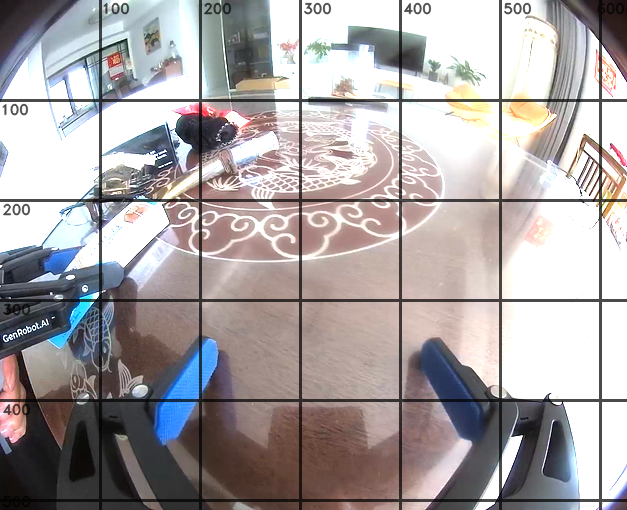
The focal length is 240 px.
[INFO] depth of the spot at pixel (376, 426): 90 millimeters.
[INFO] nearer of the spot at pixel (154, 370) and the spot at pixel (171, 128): The spot at pixel (154, 370).
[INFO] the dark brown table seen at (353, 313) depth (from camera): 125 millimeters.
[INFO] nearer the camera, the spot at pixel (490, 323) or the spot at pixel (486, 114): The spot at pixel (490, 323).
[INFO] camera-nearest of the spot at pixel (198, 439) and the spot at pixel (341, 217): The spot at pixel (198, 439).
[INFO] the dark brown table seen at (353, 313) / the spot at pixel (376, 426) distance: 59 millimeters.
